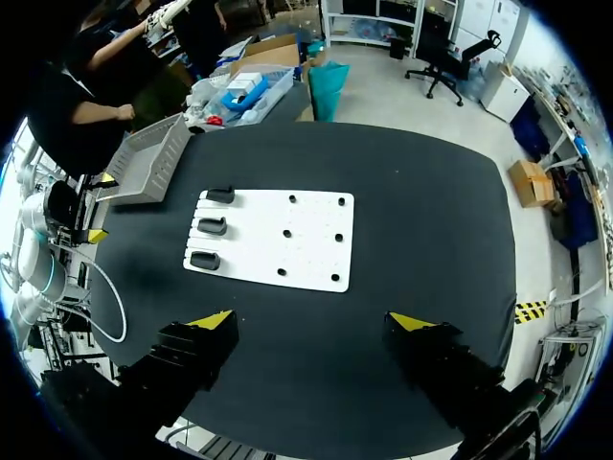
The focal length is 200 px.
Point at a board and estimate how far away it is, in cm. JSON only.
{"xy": [306, 231], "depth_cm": 31.7}
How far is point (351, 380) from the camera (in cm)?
25.6
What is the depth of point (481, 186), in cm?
31.1
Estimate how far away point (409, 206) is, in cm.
31.7
